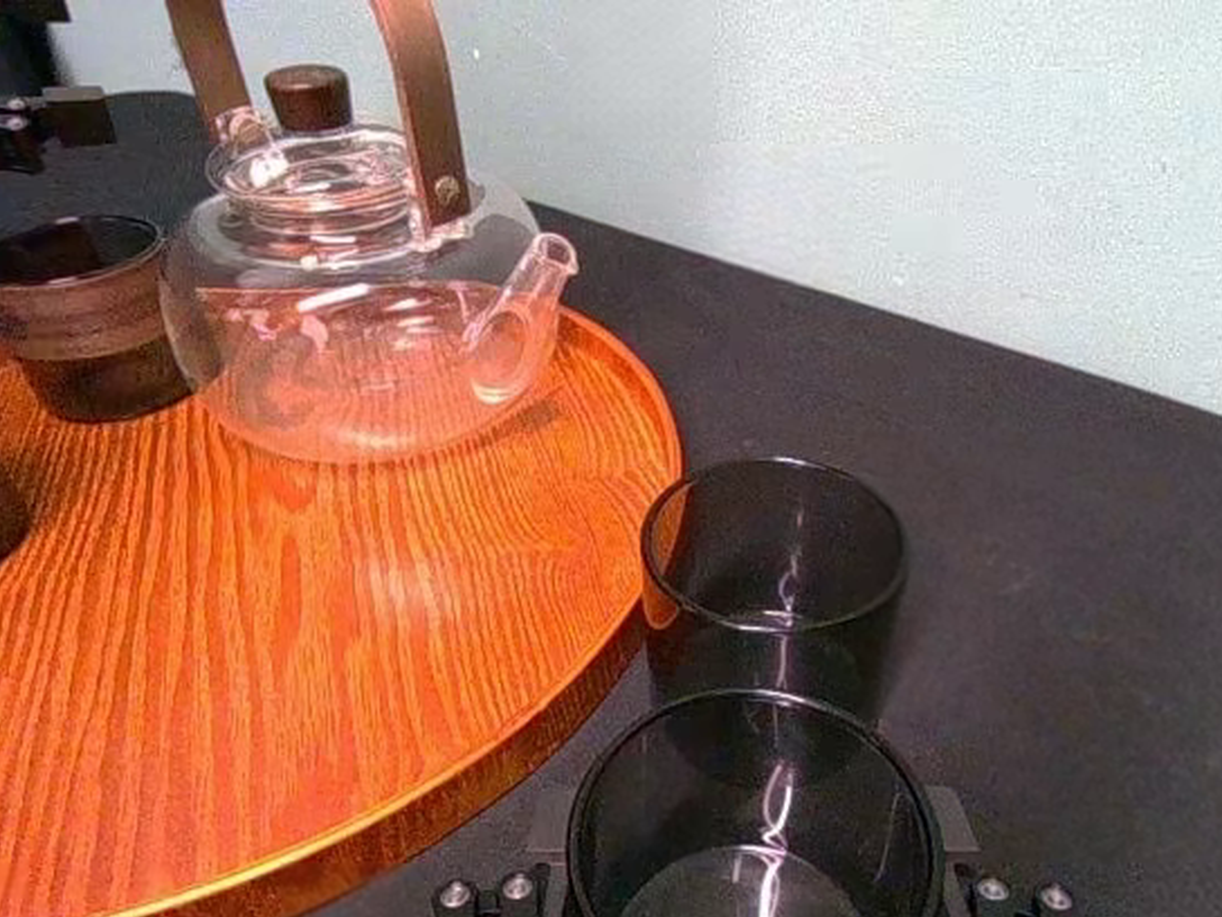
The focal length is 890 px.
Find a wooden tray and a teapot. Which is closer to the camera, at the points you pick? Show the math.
Wooden tray: at (275, 668), depth ≈ 25.5 cm
Teapot: at (360, 293), depth ≈ 29.0 cm
Compare the depths: 25.5 < 29.0
Answer: wooden tray
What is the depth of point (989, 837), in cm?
21.6
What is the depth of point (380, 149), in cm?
30.2
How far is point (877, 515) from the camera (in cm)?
22.9
